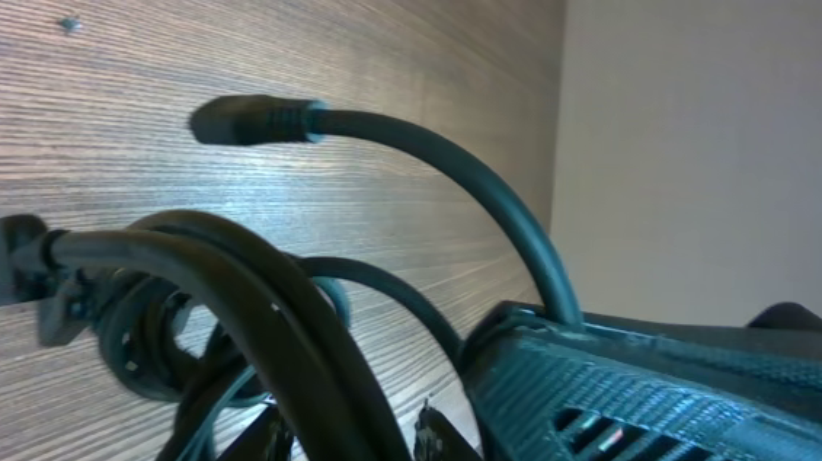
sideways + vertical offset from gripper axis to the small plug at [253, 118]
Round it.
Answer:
Move the gripper 3 centimetres left and 5 centimetres up.
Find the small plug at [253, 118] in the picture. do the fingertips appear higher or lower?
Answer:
The fingertips are lower in the picture.
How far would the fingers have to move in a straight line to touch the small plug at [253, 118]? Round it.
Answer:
Distance is 8 centimetres.
